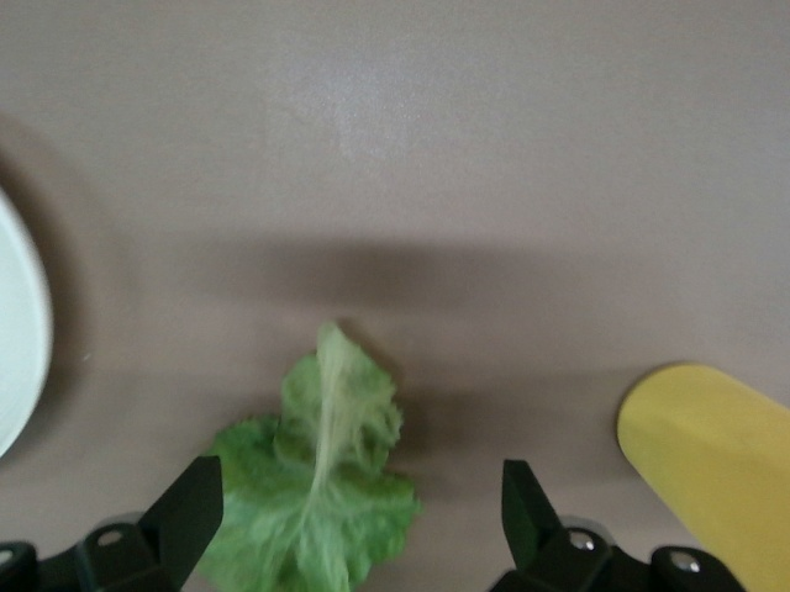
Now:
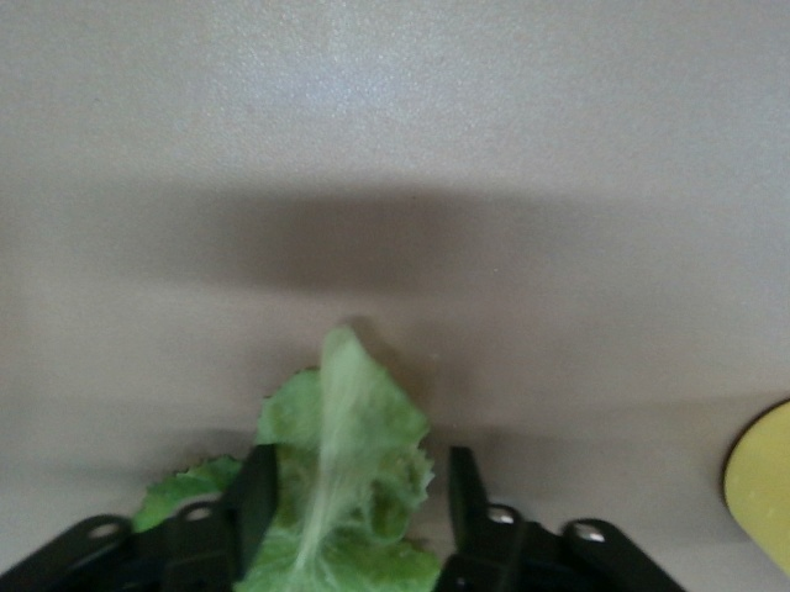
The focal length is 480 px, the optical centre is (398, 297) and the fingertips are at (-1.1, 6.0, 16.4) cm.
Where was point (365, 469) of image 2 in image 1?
[354, 416]
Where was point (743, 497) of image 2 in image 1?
[629, 441]
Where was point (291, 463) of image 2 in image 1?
[305, 416]
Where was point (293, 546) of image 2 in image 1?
[310, 475]
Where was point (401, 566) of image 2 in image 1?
[387, 488]
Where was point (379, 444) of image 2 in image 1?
[361, 398]
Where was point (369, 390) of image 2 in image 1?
[350, 362]
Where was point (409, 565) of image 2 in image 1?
[392, 487]
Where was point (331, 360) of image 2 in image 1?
[323, 344]
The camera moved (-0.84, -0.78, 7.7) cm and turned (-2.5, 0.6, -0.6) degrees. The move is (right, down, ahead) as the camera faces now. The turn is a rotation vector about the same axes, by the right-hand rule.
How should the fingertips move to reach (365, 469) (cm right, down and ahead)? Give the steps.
In image 1: (354, 416)
Lens distortion: small
Corrected for the turn = (354, 416) rotated by (2.5, -0.6, 0.6) degrees = (348, 394)
Shift in y = 394 - 469 = -75 px
Pixels from centre = 394 - 297 = 97 px
Depth = (focal length * move down - pixels from centre * move ahead) / shift = (480 * (-0.78) - 97 * 7.7) / (-75) = (-374.4 - 746.9) / (-75) = -1121.3 / (-75) = 15.0 cm
Right of the camera = (x - centre x) * depth / focal length = (365 - 398) * 15.0 / 480 = -1.0 cm
Down from the camera = (y - centre y) * depth / focal length = (469 - 297) * 15.0 / 480 = 5.4 cm
From the fingertips = (right, down, depth) - fingertips = (-1.0, 5.4, 15.0) - (-1.1, 6.0, 16.4) = (0.1, -0.6, -1.4) cm
Between the fingers? yes
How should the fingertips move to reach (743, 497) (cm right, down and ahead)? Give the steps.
In image 1: (629, 441)
Lens distortion: small
Corrected for the turn = (629, 441) rotated by (2.5, -0.6, 0.6) degrees = (619, 420)
Shift in x = 619 - 743 = -124 px
Pixels from centre = 619 - 398 = 221 px
Depth = (focal length * move right - pixels from centre * move ahead) / shift = (480 * (-0.84) - 221 * 7.7) / (-124) = (-403.2 - 1701.7) / (-124) = -2104.9 / (-124) = 17.0 cm
Right of the camera: about 12.4 cm
Down from the camera: about 7.1 cm
From the fingertips = (right, down, depth) - fingertips = (12.4, 7.1, 17.0) - (-1.1, 6.0, 16.4) = (13.5, 1.1, 0.6) cm
Between the fingers? no
